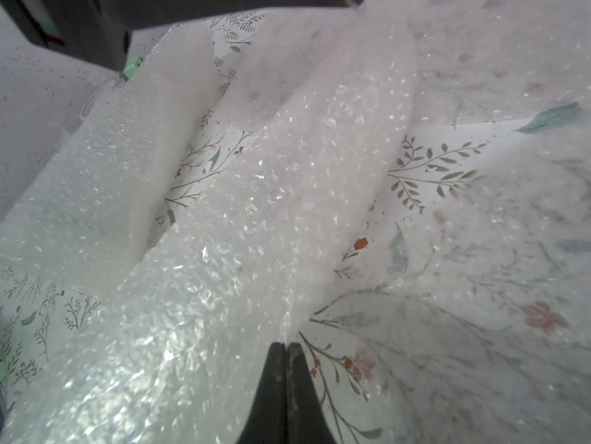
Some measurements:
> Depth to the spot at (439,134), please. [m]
~0.182 m
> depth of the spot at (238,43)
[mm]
~378 mm
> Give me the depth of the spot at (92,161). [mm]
~204 mm
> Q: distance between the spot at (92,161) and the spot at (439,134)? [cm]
~27.9 cm
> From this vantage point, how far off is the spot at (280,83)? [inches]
~11.3 in
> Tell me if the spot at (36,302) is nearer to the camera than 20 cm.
No
